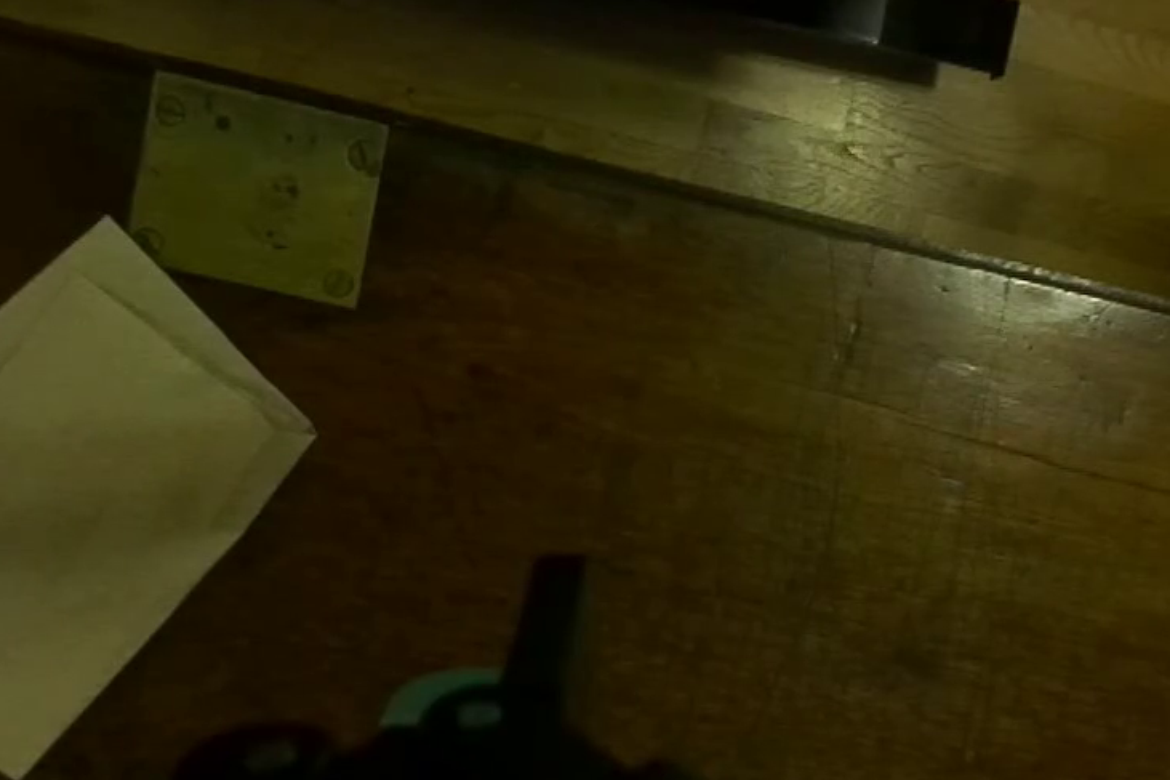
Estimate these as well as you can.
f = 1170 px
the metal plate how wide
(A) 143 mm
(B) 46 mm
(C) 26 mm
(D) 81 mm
D
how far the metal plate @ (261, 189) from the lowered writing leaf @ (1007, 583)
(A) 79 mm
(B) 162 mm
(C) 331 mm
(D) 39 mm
C
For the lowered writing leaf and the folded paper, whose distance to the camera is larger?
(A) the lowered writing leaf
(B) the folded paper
A
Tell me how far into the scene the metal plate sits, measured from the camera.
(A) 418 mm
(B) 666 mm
A
